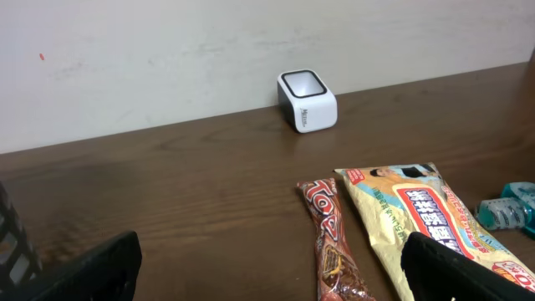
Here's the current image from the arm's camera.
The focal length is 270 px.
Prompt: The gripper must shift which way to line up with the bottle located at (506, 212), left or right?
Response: right

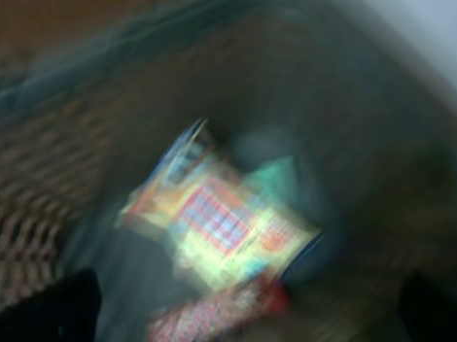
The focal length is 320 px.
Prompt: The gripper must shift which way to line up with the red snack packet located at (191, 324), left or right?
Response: left

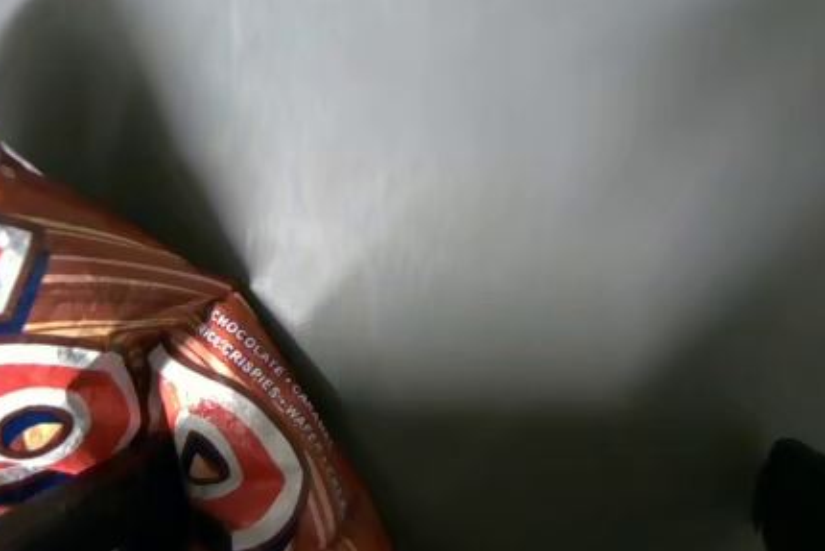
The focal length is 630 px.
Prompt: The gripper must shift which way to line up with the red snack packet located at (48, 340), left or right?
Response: left

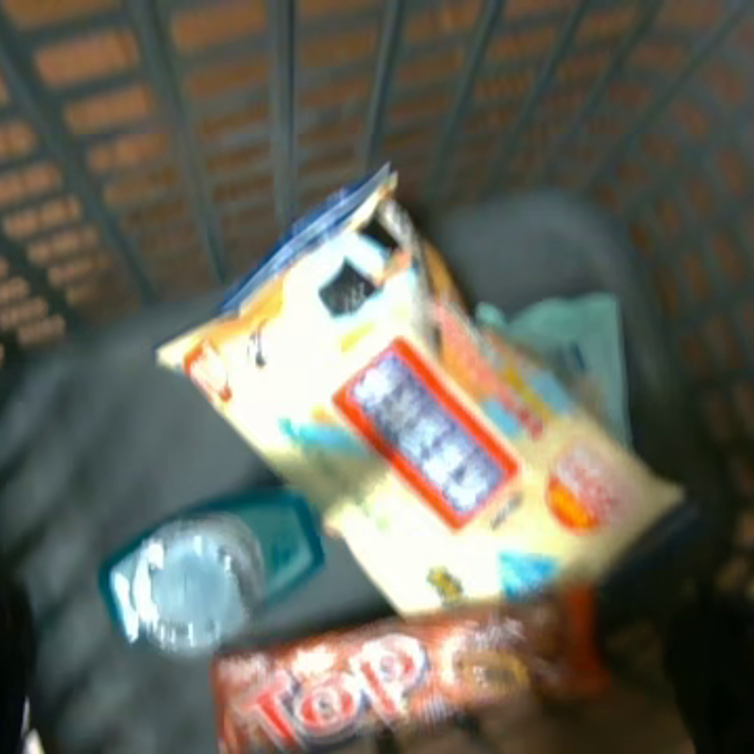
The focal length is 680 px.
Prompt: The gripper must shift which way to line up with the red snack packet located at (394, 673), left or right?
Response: right

